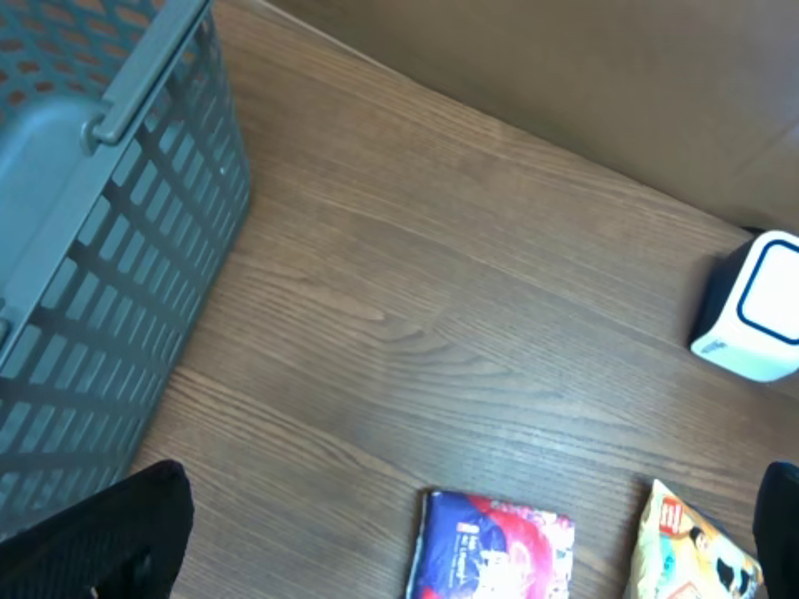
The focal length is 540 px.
Measure the gap from the fingertips to the grey basket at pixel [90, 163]. Answer in mm. No need to be exact. 256 millimetres.
